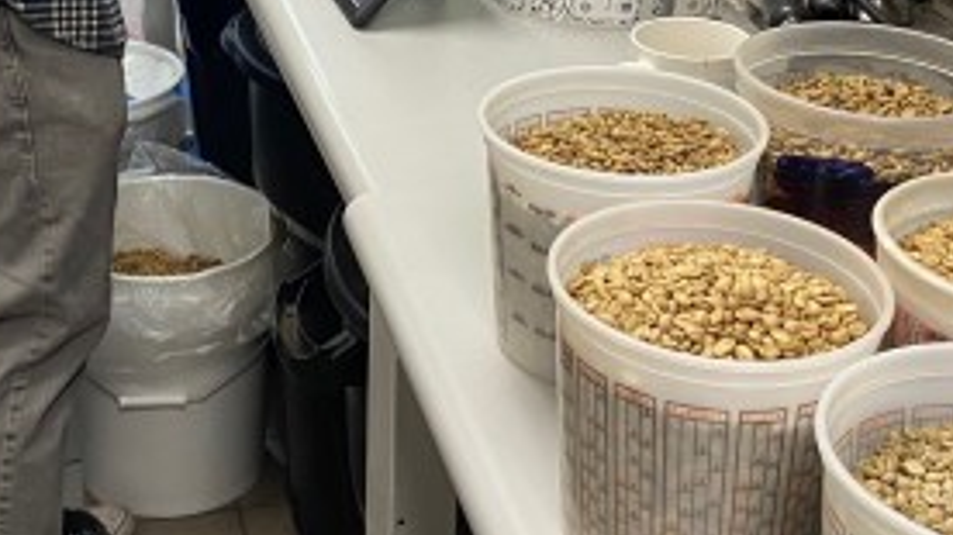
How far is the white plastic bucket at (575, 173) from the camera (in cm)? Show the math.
Edges: (552, 69), (552, 382)
Actual span: about 18.3 cm
Span in the image = 382 - 69 = 313 px
Focal length: about 1800 px
Distance from the camera = focal length * actual span / span in the image = 1800 * 18.3 / 313 = 105.2 cm
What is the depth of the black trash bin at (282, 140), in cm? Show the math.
Edges: (223, 36), (323, 239)
Actual span: about 29.0 cm
Span in the image = sqrt((323 - 223)^2 + (239 - 36)^2) = 226 px
Distance from the camera = focal length * actual span / span in the image = 1800 * 29.0 / 226 = 231.0 cm
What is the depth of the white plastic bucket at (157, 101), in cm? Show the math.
Edges: (155, 44), (158, 145)
Actual span: about 16.1 cm
Span in the image = sqrt((158 - 155)^2 + (145 - 44)^2) = 101 px
Distance from the camera = focal length * actual span / span in the image = 1800 * 16.1 / 101 = 286.9 cm
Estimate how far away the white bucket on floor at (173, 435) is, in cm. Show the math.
Edges: (83, 434), (264, 434)
Actual span: about 24.0 cm
Span in the image = 264 - 83 = 181 px
Distance from the camera = focal length * actual span / span in the image = 1800 * 24.0 / 181 = 238.7 cm
